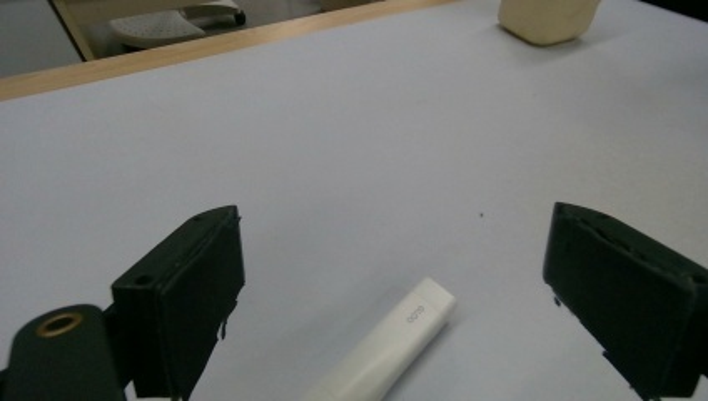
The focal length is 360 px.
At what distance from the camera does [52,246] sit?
209mm

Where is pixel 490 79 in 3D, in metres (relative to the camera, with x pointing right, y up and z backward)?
(0.131, 0.118, -0.349)

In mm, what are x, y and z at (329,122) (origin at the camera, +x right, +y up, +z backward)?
(-20, 64, -296)

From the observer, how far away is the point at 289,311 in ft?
0.61

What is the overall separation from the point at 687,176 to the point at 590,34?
24.8 centimetres

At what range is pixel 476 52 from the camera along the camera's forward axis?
0.39 meters

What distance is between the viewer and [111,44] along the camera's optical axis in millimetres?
1605

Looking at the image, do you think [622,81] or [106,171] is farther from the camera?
[622,81]

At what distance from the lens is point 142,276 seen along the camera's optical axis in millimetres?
63

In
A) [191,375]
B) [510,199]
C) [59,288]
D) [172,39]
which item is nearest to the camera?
[191,375]

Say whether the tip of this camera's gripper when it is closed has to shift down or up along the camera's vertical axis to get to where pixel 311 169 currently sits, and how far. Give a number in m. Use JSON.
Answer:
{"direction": "up", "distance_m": 0.030}

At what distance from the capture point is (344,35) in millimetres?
409

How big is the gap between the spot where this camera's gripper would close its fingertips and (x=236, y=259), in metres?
0.05

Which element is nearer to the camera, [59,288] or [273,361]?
[273,361]

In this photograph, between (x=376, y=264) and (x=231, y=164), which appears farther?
(x=231, y=164)

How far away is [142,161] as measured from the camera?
26.1 cm

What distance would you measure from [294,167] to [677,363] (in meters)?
0.23

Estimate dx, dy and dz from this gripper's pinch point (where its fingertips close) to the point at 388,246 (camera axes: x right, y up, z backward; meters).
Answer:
(0.010, -0.019, -0.101)

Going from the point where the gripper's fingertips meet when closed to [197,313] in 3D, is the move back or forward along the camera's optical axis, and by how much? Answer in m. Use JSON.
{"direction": "back", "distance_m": 0.042}

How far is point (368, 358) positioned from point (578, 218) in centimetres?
10.4

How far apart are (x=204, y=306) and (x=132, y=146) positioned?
0.816 ft

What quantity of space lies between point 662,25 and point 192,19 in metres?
1.85

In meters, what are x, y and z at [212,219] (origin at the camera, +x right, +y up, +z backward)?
(-0.033, -0.004, -0.085)

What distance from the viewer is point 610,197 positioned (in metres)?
0.24

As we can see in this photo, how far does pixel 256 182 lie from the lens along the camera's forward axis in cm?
24.8

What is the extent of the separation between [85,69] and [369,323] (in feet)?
1.36

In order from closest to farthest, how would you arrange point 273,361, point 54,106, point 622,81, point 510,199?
1. point 273,361
2. point 510,199
3. point 54,106
4. point 622,81
